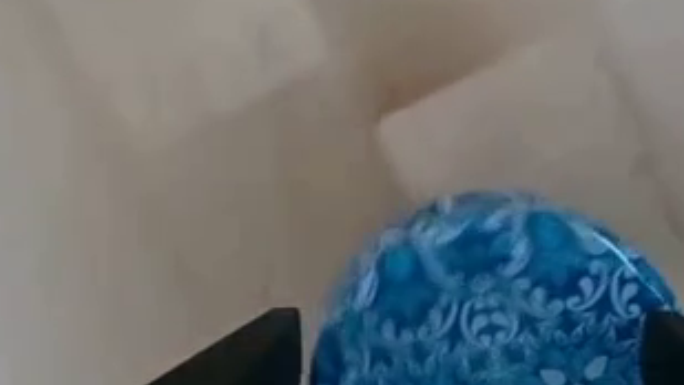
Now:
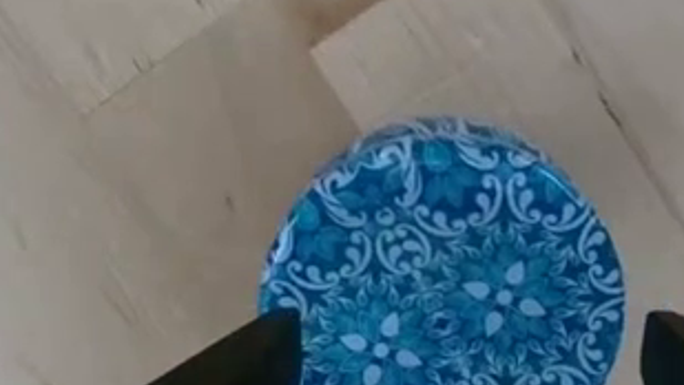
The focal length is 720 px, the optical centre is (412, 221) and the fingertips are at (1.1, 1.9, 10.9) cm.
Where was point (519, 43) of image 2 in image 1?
[590, 142]
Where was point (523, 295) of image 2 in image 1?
out of view
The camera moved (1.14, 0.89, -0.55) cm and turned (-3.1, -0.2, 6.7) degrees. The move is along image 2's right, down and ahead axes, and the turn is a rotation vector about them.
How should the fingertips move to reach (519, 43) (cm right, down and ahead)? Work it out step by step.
In image 1: (590, 142)
Lens distortion: small
Corrected for the turn = (590, 142) rotated by (3.1, 0.2, -6.7) degrees = (581, 82)
Parallax in x = 581 - 519 = 62 px
Pixels from centre = 581 - 412 = 169 px
Depth = (focal length * move right - pixels from centre * move ahead) / parallax = (720 * 1.14 - 169 * (-0.55)) / 62 = (820.8 - (-92.95)) / 62 = 913.75 / 62 = 14.7 cm
Right of the camera = (x - centre x) * depth / focal length = (519 - 412) * 14.7 / 720 = 2.2 cm
Down from the camera = (y - centre y) * depth / focal length = (43 - 221) * 14.7 / 720 = -3.6 cm
Offset = (right, down, depth) - fingertips = (2.2, -3.6, 14.7) - (1.1, 1.9, 10.9) = (1.1, -5.5, 3.8) cm
Would the fingertips close on that exact spot? no
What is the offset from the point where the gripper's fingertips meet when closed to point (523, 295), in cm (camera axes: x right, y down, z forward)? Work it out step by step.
In image 1: out of view, so can't triangulate
Depth by eye ~ 12.0 cm
Right of the camera = (x - centre x) * depth / focal length = (523 - 412) * 12.0 / 720 = 1.9 cm
Down from the camera = (y - centre y) * depth / focal length = (295 - 221) * 12.0 / 720 = 1.2 cm
Offset = (right, down, depth) - fingertips = (1.9, 1.2, 12.0) - (1.1, 1.9, 10.9) = (0.8, -0.7, 1.1) cm
Would the fingertips close on that exact spot? maybe
